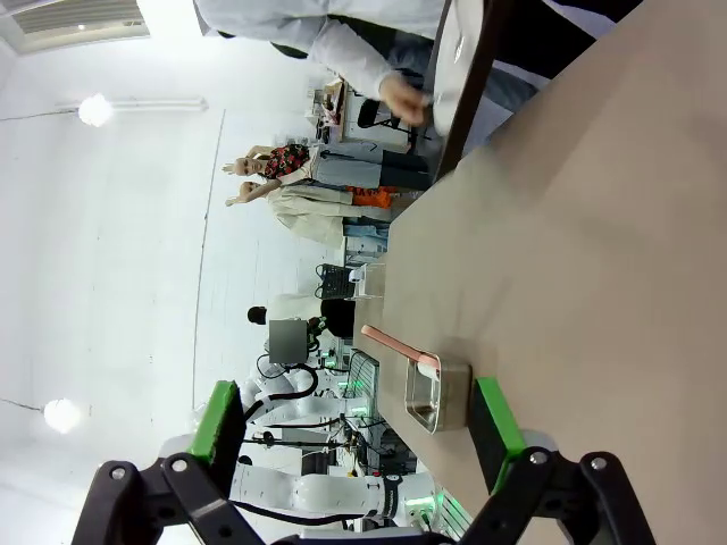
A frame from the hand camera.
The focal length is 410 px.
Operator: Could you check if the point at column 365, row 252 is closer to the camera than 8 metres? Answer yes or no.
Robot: yes
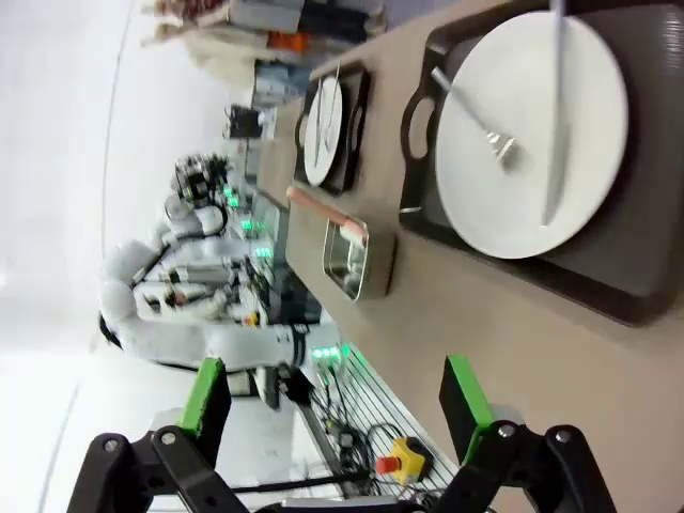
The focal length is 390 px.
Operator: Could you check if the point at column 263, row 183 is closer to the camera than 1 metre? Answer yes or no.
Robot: no
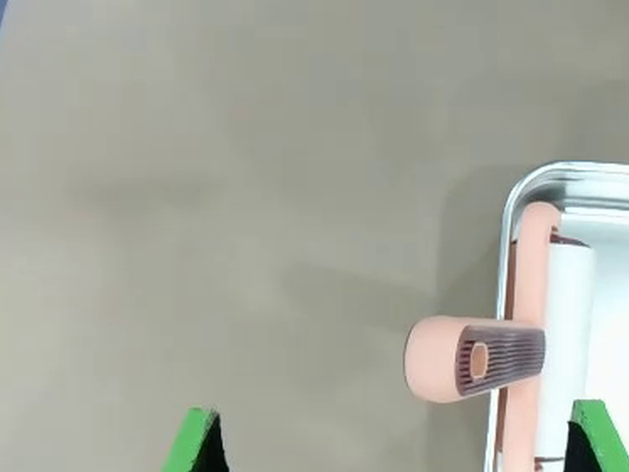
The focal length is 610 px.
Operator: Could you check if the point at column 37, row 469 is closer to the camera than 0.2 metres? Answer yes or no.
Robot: no
